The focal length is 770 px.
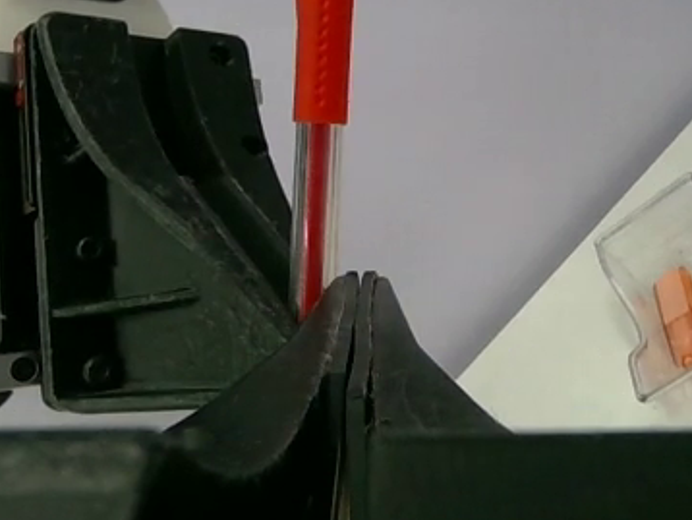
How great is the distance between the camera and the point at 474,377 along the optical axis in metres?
0.655

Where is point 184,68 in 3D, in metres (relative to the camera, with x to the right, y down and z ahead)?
(-0.044, -0.052, 0.208)

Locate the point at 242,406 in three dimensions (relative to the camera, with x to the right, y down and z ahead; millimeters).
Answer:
(-12, 17, 89)

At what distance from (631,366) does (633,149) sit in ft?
1.057

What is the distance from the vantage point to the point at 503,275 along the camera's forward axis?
0.688 meters

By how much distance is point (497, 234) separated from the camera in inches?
26.63

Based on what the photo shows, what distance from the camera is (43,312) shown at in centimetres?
18.9

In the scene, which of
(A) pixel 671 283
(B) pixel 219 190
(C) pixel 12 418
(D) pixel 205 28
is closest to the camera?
(B) pixel 219 190

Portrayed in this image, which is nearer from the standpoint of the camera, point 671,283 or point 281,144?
point 671,283

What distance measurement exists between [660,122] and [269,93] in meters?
0.350

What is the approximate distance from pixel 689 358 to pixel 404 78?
1.032 ft

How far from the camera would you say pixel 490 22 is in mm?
621

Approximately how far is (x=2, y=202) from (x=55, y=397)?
0.054m

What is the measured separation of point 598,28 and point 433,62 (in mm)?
149

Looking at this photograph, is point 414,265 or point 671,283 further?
point 414,265

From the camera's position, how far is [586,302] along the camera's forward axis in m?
0.595

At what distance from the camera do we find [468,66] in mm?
629

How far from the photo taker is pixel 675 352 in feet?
1.502

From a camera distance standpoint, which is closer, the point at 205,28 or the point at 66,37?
the point at 66,37

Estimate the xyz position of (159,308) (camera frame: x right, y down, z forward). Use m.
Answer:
(-0.042, 0.011, 0.177)

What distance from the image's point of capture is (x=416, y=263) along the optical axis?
673 millimetres

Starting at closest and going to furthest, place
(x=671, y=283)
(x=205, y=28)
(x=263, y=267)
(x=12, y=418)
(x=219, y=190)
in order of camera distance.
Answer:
(x=263, y=267) → (x=219, y=190) → (x=671, y=283) → (x=205, y=28) → (x=12, y=418)

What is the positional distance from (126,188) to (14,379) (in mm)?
60
